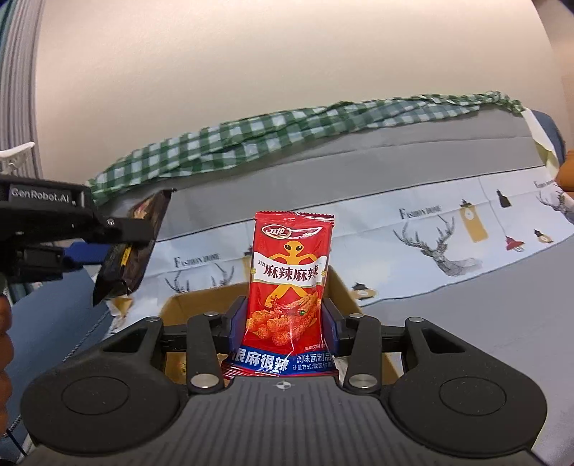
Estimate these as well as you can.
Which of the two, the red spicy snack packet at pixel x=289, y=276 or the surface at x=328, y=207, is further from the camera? The surface at x=328, y=207.
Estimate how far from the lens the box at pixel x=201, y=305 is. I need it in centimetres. 43.2 cm.
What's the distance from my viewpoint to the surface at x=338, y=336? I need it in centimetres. 9.3 cm.
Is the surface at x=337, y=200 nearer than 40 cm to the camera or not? Nope.
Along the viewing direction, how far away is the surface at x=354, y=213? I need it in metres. 0.667 m.
